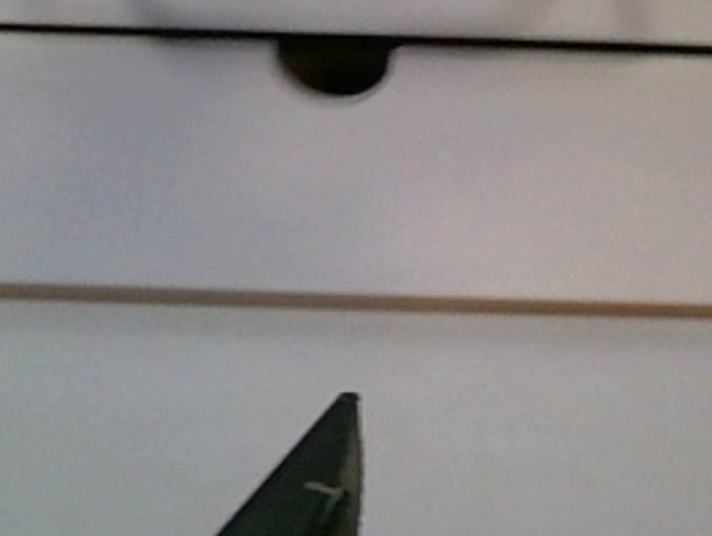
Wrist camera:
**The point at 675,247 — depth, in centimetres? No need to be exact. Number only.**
39

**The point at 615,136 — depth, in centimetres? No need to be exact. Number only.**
37

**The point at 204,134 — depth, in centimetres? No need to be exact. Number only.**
38

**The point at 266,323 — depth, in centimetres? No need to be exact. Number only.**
42

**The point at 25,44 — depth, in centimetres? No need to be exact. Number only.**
37

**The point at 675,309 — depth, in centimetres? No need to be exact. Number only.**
41

